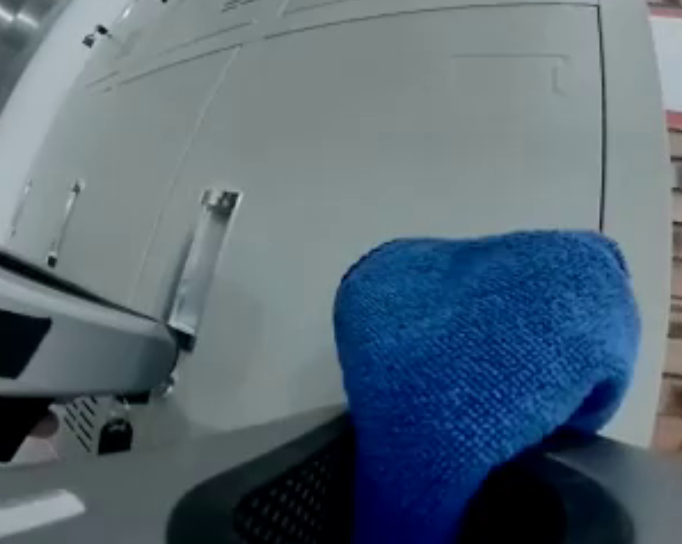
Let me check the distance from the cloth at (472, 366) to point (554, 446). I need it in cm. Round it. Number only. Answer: 3
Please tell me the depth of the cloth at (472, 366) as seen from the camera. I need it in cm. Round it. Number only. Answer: 7
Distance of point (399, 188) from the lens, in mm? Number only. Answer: 166
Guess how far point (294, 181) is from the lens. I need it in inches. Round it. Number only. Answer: 8
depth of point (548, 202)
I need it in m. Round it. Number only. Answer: 0.13
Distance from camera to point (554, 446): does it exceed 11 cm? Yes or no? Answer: no
